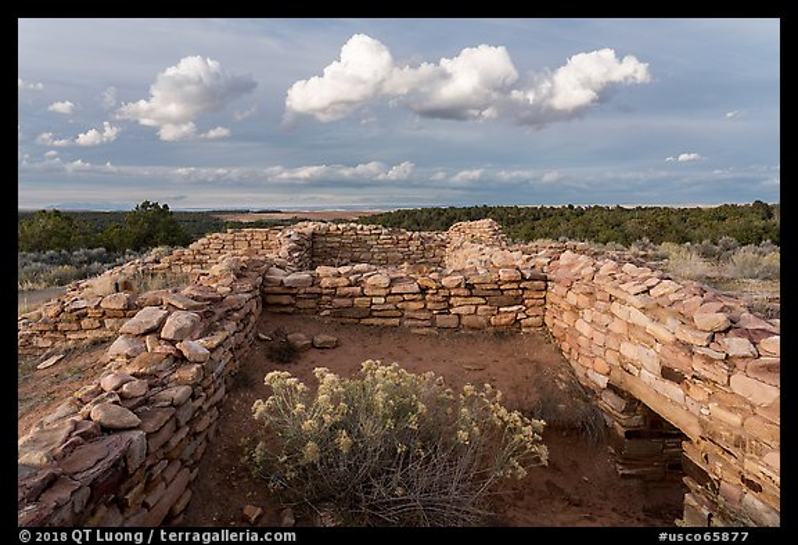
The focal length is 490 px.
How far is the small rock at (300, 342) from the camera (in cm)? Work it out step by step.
Edge pixels: (286, 338), (311, 343)
Physical size ≈ 29.6 cm
Size in pixels = √((311 − 286)² + (343 − 338)²) = 25 px
Depth = focal length × physical size ÷ size in pixels = 490 × 29.6 ÷ 25 = 580.2 cm
